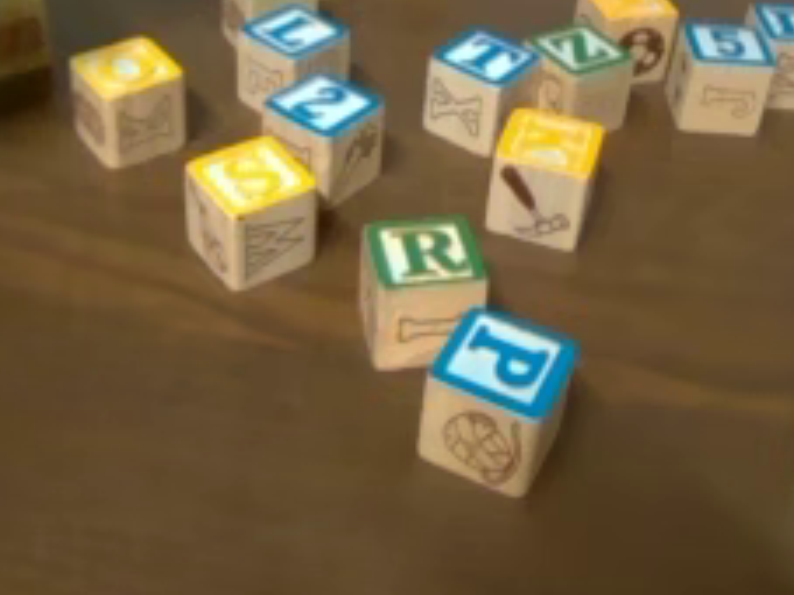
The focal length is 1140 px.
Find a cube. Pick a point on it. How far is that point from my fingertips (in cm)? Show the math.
Where the fingertips would meet: at (349, 555), depth: about 9.5 cm
Cube: at (498, 372), depth: about 27.8 cm
Forward = object depth - fingertip depth = 27.8 - 9.5 = 18.3 cm
Right of the fingertips: about 3.6 cm
Down from the fingertips: about 2.3 cm
Straight-line distance = sqrt(forward^2 + right^2 + down^2) = sqrt(18.3^2 + 3.6^2 + 2.3^2) = 18.8 cm
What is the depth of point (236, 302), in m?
0.337
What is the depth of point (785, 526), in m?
0.282
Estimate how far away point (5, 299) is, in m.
0.334
